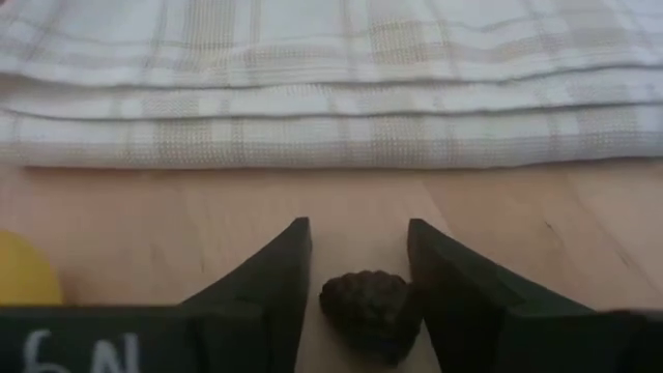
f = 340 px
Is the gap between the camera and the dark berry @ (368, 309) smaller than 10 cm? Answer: yep
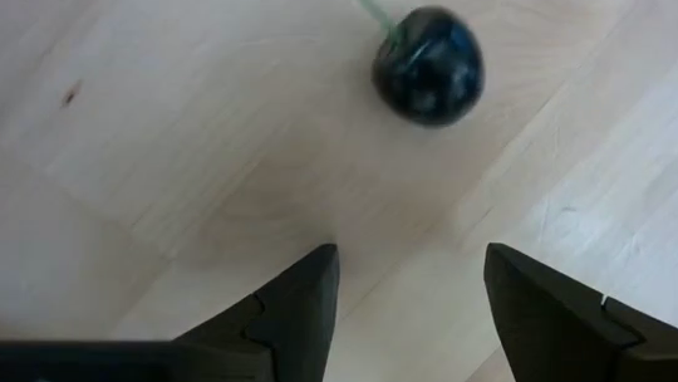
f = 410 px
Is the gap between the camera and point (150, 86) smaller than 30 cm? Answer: yep
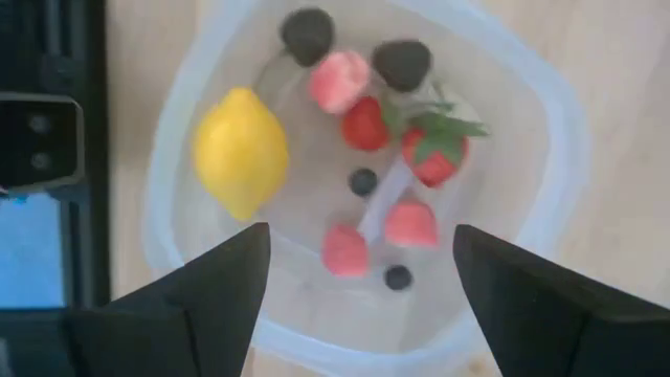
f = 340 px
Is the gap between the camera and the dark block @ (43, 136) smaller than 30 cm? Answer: yep
